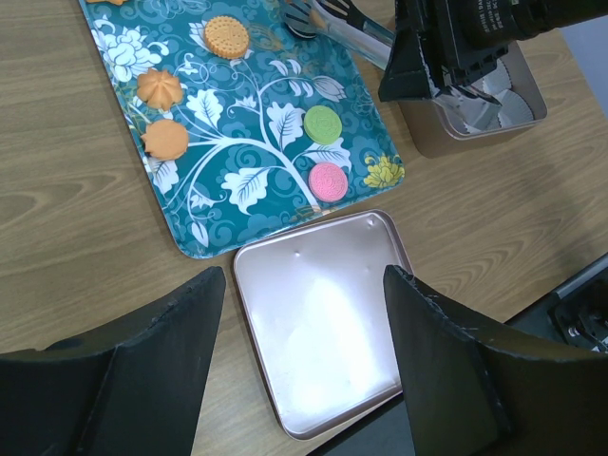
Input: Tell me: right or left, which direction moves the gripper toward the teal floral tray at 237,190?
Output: left
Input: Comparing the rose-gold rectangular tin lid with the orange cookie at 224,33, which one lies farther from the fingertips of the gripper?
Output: orange cookie
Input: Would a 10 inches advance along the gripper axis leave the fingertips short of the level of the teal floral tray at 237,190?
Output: No.
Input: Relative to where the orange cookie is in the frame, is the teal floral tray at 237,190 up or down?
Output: down
